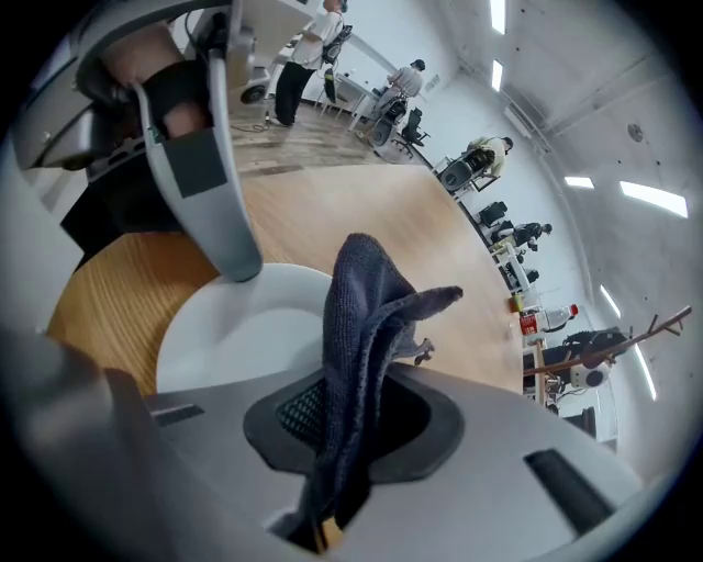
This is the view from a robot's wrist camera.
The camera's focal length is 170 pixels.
[INFO] camera range gap the spot at pixel (x=315, y=128) over the spot at pixel (x=405, y=303) (millimeters): 1786
[INFO] camera range gap the spot at pixel (x=307, y=327) over the white plate near (x=236, y=330) (millimeters): 23
[INFO] camera range gap the spot at pixel (x=465, y=340) over the spot at pixel (x=319, y=260) (millimeters): 82
[INFO] the spot at pixel (x=469, y=335) depth (from camera) (millimeters): 239
[INFO] the spot at pixel (x=424, y=243) z distance from camera (millimeters): 263
[INFO] the white plate near (x=236, y=330) → the spot at pixel (x=424, y=243) length (millimeters): 274
